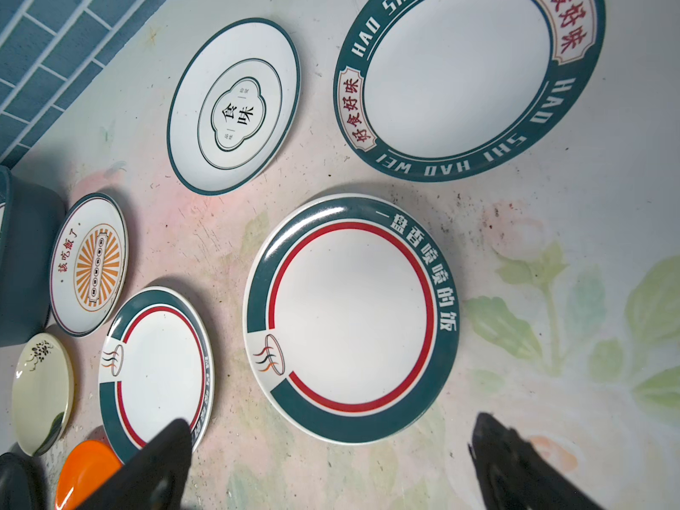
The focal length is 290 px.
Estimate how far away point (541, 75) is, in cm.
20.2
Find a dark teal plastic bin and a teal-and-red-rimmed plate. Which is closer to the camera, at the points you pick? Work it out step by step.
Dark teal plastic bin: at (9, 190), depth ≈ 38.2 cm
Teal-and-red-rimmed plate: at (352, 303), depth ≈ 24.5 cm
Compare the depths: 24.5 < 38.2
Closer to the camera: teal-and-red-rimmed plate
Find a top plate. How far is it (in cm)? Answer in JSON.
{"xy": [474, 73], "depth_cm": 22.4}
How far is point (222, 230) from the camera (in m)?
0.315
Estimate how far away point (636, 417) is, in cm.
16.5
